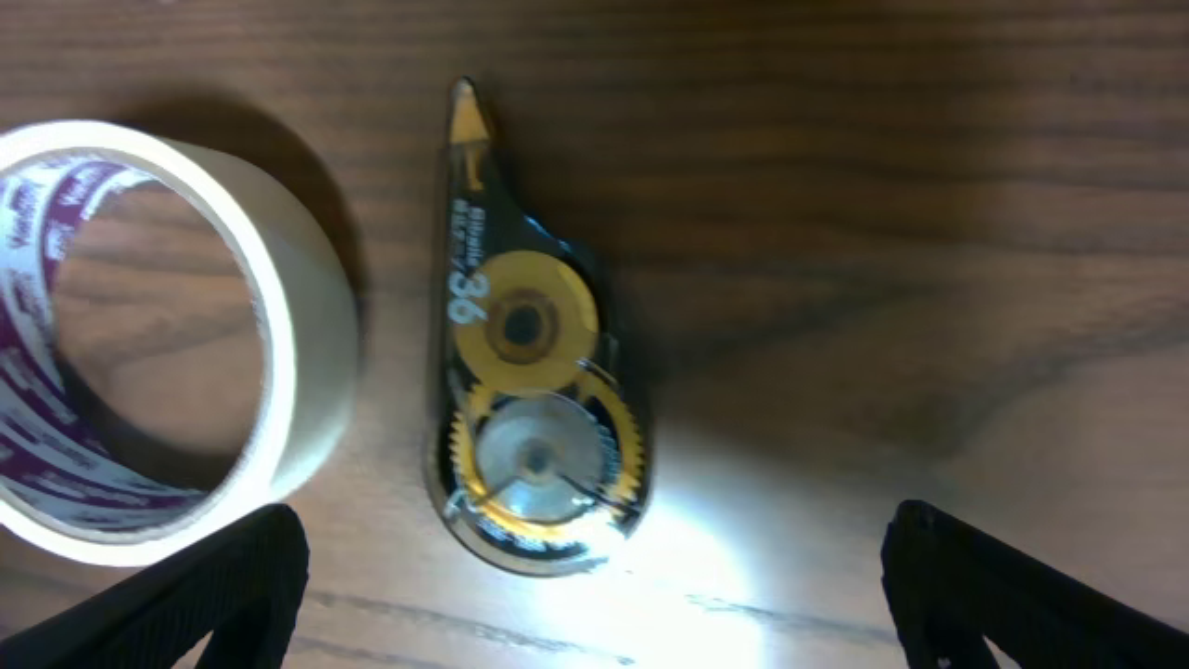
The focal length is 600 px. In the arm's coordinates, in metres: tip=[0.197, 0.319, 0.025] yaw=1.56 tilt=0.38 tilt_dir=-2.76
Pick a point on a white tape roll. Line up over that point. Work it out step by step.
White tape roll: pixel (84, 508)
Where the gripper would land: (608, 498)
Offset right in the picture ≈ -0.115 m
Offset up in the picture ≈ -0.007 m
Picture right, in the arm's axes = (cos(yaw), sin(yaw)) = (cos(1.56), sin(1.56)) = (0.011, 1.000)
Picture up, in the arm's axes = (-sin(yaw), cos(yaw)) = (-1.000, 0.011)
Move = offset right · picture right + offset up · picture up = -0.115 · (0.011, 1.000) + (-0.007) · (-1.000, 0.011) = (0.006, -0.115) m
New position = tip + move = (0.197, 0.319) + (0.006, -0.115) = (0.203, 0.204) m
Distance to move = √(0.006² + (-0.115)²) = 0.115 m
Lined up before moving (within 0.02 m)? 0.115 ≥ 0.02, so no
